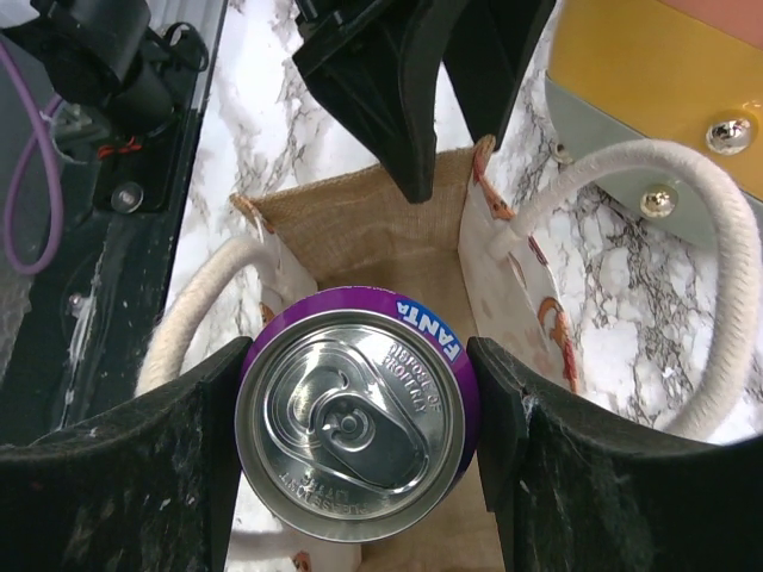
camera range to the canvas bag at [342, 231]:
29.8 cm
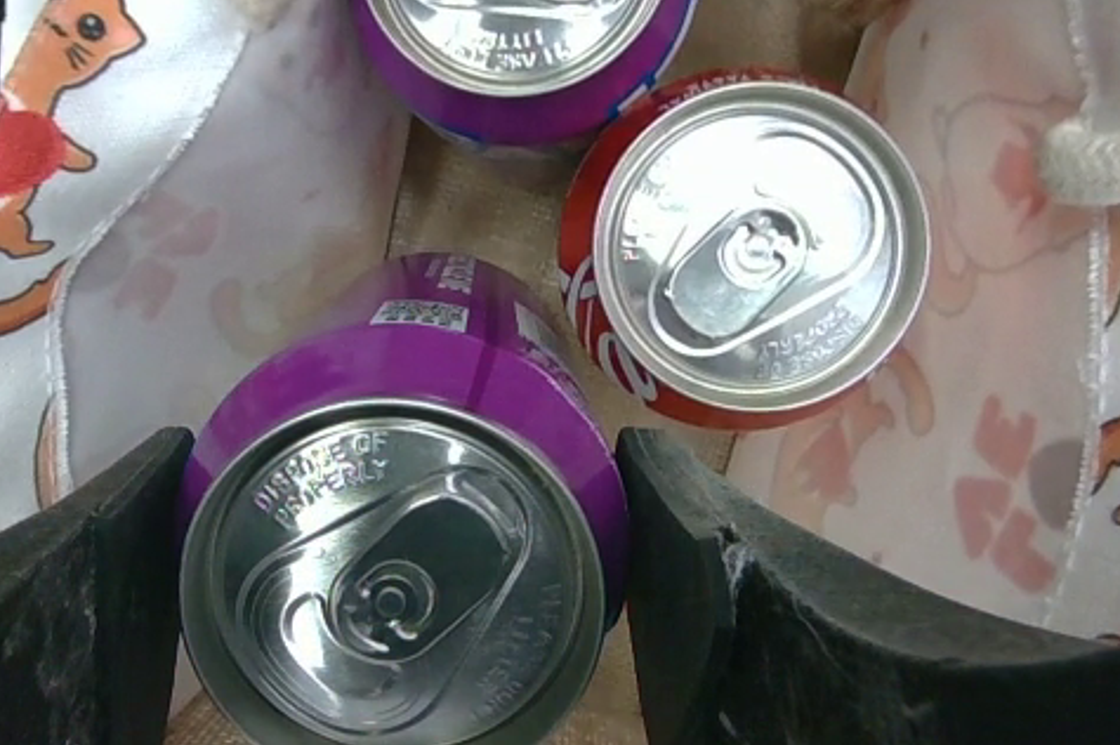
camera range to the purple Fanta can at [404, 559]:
11.0 cm
